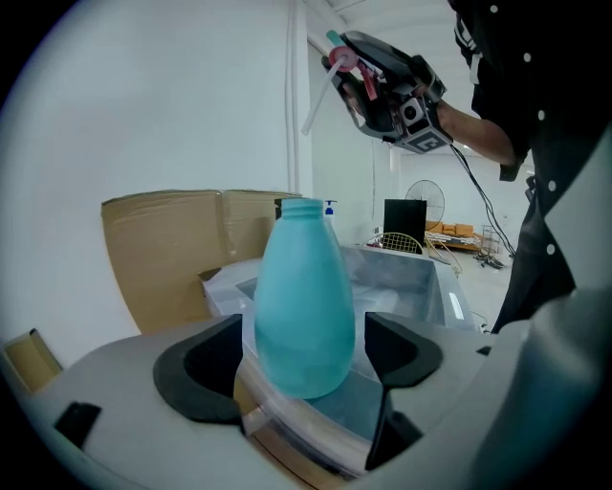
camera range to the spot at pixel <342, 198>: 121.6 centimetres
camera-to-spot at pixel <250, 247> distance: 43.2 centimetres
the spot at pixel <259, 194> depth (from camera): 43.9 centimetres
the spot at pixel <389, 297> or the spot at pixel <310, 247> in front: the spot at pixel <310, 247>
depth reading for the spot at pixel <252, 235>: 43.6 centimetres
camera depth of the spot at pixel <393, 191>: 278.9 centimetres
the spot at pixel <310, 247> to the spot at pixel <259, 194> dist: 42.2 centimetres
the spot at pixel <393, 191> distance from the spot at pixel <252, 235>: 332.5 centimetres
